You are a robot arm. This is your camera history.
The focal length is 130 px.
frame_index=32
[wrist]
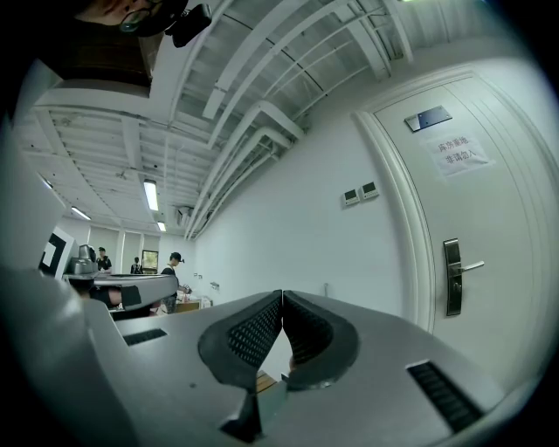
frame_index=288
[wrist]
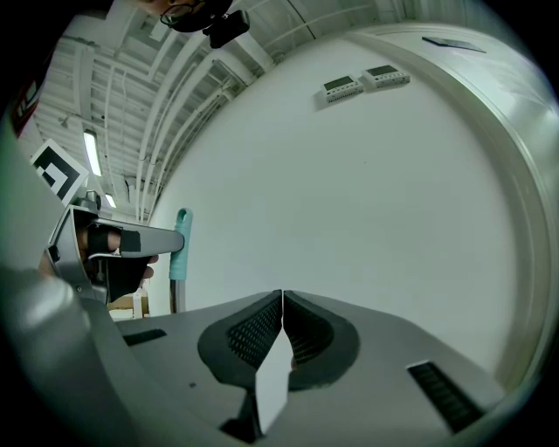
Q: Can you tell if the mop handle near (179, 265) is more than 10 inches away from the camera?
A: no
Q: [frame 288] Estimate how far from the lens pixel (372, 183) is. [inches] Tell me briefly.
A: Along the camera's viewing axis, pixel (372, 183) is 6.0 inches out.
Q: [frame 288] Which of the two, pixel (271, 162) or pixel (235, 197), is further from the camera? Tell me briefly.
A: Comparing pixel (235, 197) and pixel (271, 162), the more distant object is pixel (235, 197).
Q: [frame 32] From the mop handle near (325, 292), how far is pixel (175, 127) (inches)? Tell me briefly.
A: Taking depth into account, the mop handle near (325, 292) and pixel (175, 127) are 87.7 inches apart.
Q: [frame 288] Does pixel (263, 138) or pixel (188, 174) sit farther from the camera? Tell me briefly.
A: Between pixel (263, 138) and pixel (188, 174), the object deeper in the scene is pixel (188, 174).
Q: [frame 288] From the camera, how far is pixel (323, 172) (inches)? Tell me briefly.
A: Measured from the camera, pixel (323, 172) is 7.8 inches away.
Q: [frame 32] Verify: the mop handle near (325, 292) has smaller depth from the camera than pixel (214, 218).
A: yes
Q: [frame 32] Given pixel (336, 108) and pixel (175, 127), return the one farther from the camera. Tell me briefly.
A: Of pixel (336, 108) and pixel (175, 127), the one farther from the camera is pixel (175, 127).
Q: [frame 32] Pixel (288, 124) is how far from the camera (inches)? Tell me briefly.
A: The depth of pixel (288, 124) is 40.7 inches.
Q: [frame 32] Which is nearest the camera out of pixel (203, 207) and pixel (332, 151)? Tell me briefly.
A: Between pixel (203, 207) and pixel (332, 151), the one closer to the camera is pixel (332, 151).
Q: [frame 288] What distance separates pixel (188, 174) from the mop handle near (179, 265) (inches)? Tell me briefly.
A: From pixel (188, 174) to the mop handle near (179, 265) it is 34.8 inches.
